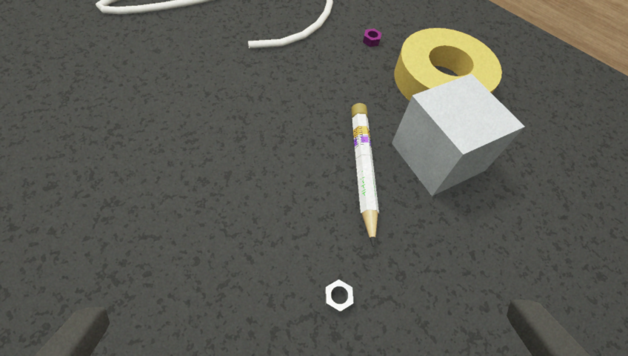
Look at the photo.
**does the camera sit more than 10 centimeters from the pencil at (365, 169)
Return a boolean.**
True

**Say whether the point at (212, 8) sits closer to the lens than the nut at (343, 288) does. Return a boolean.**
False

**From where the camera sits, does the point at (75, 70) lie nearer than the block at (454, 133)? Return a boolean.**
False

